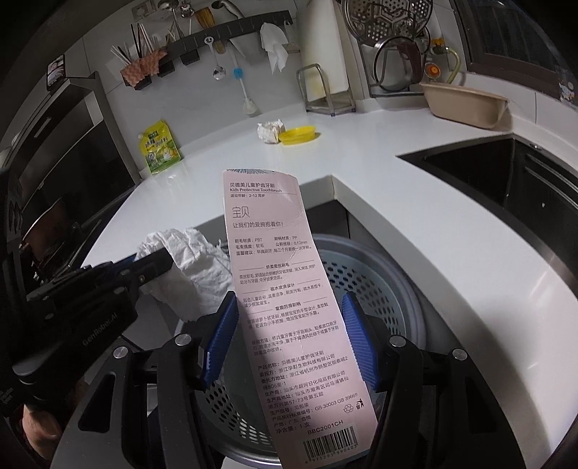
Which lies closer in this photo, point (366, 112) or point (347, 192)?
point (347, 192)

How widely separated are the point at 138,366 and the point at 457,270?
7.05 inches

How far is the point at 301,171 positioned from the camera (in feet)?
0.928

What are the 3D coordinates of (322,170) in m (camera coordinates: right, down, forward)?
(0.041, -0.096, 0.270)

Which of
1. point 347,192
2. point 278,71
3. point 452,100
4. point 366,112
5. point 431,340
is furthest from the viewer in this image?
point 278,71

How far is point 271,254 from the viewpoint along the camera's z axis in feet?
0.431

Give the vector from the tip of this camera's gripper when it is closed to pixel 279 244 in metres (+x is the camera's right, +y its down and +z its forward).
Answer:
(-0.007, -0.037, 0.006)

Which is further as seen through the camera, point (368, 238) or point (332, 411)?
point (368, 238)

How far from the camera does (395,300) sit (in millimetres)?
205

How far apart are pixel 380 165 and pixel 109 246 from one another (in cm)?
46.0

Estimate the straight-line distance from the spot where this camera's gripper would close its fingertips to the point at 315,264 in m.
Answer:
0.029

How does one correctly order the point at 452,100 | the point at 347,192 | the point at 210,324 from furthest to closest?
the point at 452,100 → the point at 347,192 → the point at 210,324

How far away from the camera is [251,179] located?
0.144 m

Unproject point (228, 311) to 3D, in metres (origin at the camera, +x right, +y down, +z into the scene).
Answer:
(-0.029, 0.031, 0.099)

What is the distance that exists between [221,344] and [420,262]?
13.9 cm

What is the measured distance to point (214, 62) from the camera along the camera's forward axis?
1.721ft

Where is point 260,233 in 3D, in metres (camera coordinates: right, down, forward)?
(-0.018, -0.008, 0.134)

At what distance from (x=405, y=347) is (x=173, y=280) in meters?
0.158

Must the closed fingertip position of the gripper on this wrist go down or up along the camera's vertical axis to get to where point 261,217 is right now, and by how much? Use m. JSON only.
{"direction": "up", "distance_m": 0.054}

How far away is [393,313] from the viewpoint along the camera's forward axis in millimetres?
212

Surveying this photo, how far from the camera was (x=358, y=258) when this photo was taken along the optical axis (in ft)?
0.825

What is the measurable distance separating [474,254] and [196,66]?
855 mm

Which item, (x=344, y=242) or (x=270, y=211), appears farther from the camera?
(x=344, y=242)

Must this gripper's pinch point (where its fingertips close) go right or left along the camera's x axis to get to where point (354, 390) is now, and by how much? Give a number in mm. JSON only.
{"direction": "right", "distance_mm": 32}

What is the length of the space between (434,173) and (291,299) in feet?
0.712

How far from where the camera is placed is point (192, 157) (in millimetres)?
626

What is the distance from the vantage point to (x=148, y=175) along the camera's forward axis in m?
0.680
